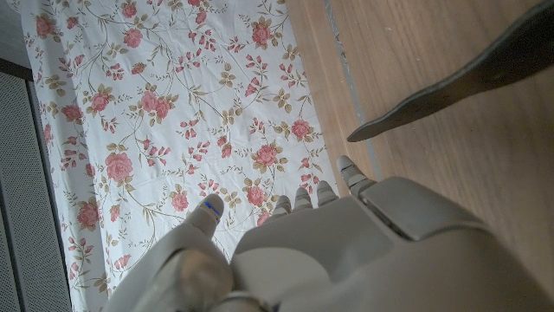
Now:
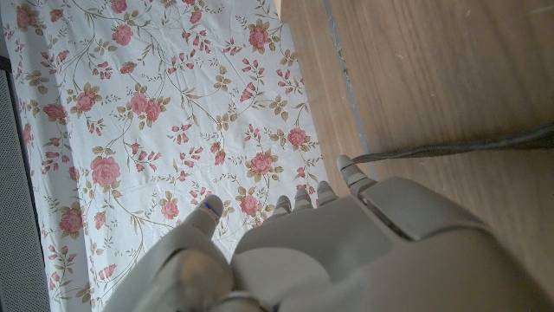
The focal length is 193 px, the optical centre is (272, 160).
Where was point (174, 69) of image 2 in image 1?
[181, 68]
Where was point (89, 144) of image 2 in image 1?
[104, 141]
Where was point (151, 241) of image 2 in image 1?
[162, 232]
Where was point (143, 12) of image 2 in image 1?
[151, 15]
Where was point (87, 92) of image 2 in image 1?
[101, 92]
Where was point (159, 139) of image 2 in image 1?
[169, 134]
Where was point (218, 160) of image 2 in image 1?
[225, 153]
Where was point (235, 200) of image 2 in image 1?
[242, 191]
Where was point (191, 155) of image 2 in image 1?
[199, 149]
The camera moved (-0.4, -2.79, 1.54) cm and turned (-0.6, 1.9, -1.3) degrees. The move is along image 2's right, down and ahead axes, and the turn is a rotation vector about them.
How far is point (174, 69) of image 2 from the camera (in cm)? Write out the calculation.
In image 1: (181, 68)
Lens distortion: small, but non-square pixels can throw off triangulation
Depth ≈ 56.9 cm
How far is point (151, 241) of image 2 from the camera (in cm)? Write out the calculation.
In image 1: (162, 232)
Lens distortion: small, but non-square pixels can throw off triangulation
Depth ≈ 53.5 cm
